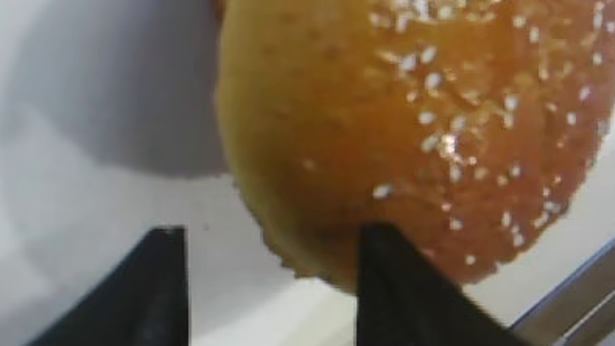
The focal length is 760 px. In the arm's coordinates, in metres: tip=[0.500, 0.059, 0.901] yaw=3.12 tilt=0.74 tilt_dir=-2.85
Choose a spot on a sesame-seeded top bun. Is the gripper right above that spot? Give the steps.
Sesame-seeded top bun: at (438, 30)
Where the gripper would land: (113, 240)
Offset right in the picture ≈ 0.017 m
Offset up in the picture ≈ 0.043 m
Picture right, in the arm's axes = (cos(yaw), sin(yaw)) = (cos(3.12), sin(3.12)) = (-1.000, 0.022)
Picture up, in the arm's axes = (-sin(yaw), cos(yaw)) = (-0.022, -1.000)
Move = offset right × picture right + offset up × picture up = 0.017 × (-1.000, 0.022) + 0.043 × (-0.022, -1.000) = (-0.018, -0.043) m
New position = tip + move = (0.500, 0.059) + (-0.018, -0.043) = (0.482, 0.016) m
Length of the move = √((-0.018)² + (-0.043)²) = 0.047 m
Lined up (within 0.02 m)? 0.047 ≥ 0.02, so no
